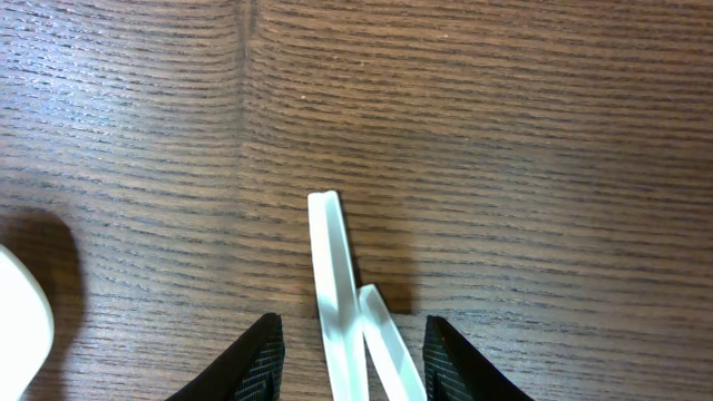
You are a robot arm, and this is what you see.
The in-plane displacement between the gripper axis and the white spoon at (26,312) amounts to 8.6 cm to the left and 0.5 cm up.
